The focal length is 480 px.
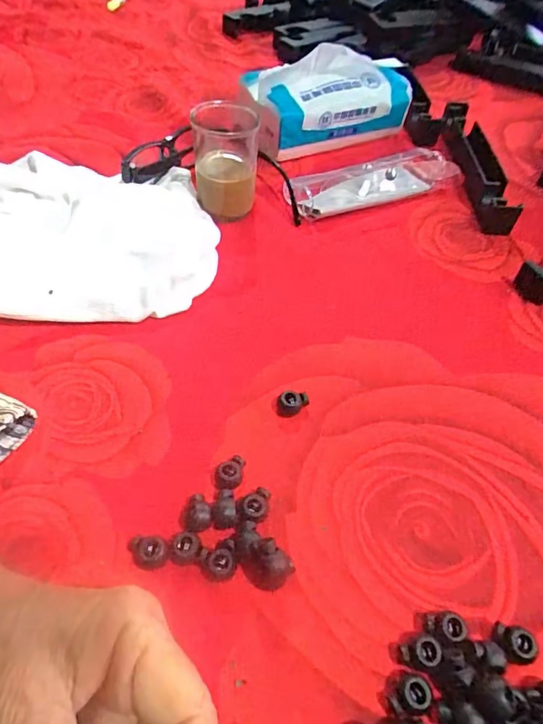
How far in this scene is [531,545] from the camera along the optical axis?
0.253 metres

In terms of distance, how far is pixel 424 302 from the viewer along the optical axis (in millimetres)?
357

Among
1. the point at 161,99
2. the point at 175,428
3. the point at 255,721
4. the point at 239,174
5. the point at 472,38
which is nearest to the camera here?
the point at 255,721

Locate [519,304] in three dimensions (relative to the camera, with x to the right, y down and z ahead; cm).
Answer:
(19.1, -4.4, 36.6)

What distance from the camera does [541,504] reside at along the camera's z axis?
0.266m

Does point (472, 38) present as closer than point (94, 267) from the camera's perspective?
No

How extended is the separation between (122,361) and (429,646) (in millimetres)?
235

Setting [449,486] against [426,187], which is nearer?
[449,486]

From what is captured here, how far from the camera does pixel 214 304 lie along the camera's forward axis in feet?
1.142

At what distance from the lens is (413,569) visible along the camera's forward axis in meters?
0.245

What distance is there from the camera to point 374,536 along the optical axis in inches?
10.00

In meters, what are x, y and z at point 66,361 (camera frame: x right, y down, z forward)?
(-0.133, 0.000, 0.310)

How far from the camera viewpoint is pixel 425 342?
0.335 meters

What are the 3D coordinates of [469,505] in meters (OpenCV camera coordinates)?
(0.111, 0.080, 0.266)

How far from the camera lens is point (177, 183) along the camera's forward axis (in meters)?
0.397

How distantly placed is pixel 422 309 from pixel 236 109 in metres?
0.214

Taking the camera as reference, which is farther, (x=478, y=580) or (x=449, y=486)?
(x=449, y=486)

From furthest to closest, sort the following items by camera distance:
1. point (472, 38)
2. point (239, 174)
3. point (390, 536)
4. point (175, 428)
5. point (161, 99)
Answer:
point (472, 38) → point (161, 99) → point (239, 174) → point (175, 428) → point (390, 536)

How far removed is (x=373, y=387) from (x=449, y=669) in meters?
0.157

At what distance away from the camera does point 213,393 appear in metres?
0.302

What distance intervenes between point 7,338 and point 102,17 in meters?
0.579

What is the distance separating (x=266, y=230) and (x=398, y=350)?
15.5 cm

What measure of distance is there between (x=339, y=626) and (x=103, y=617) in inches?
4.65
